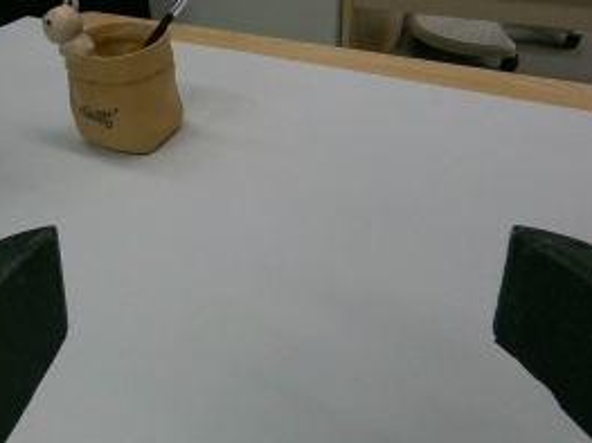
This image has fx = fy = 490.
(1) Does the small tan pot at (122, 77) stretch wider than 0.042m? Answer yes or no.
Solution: Yes
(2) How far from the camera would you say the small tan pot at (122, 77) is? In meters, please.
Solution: Approximately 0.326m
